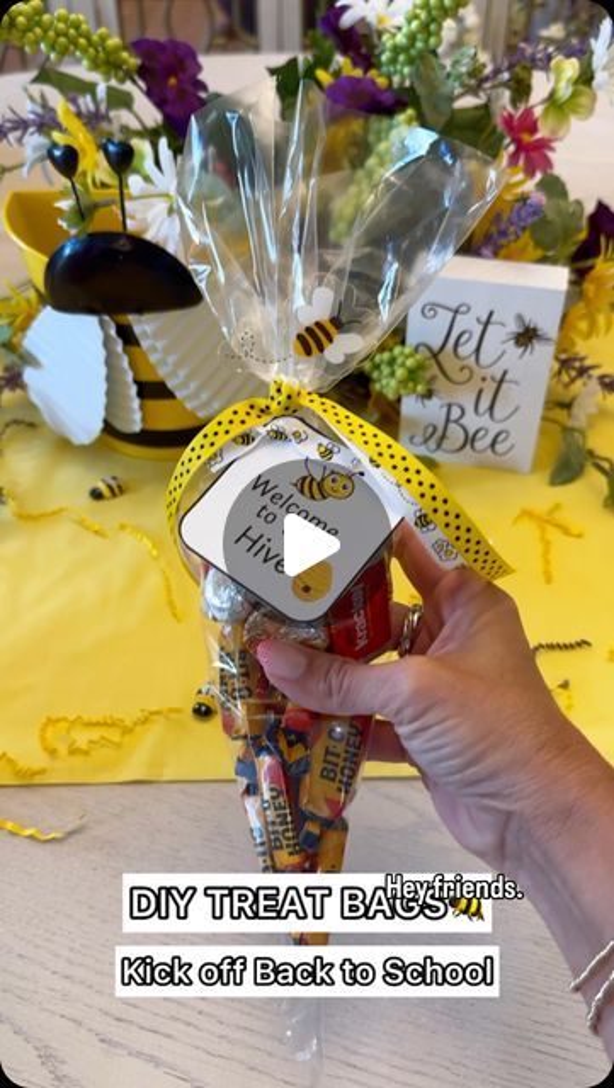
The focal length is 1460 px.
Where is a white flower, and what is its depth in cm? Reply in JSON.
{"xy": [157, 199], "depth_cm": 84.5}
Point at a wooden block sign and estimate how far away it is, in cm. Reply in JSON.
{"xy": [485, 361], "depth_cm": 90.6}
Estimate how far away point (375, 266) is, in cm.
73.3
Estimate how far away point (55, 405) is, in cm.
95.1
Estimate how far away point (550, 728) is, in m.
0.654
